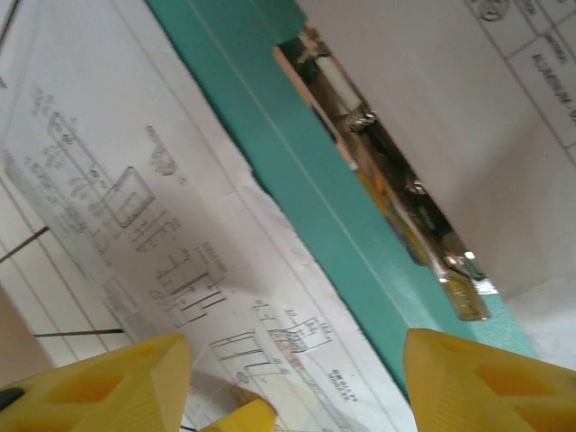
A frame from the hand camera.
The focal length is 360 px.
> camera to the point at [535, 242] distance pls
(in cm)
9.4 centimeters, roughly.
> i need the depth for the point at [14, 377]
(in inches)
Close to 18.9 inches.
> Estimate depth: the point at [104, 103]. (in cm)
Its depth is about 17.5 centimeters.
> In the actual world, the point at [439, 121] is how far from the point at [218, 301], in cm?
Estimated: 14.2 centimeters.
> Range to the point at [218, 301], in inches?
About 7.5 inches from the camera.
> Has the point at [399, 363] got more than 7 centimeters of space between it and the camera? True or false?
True.
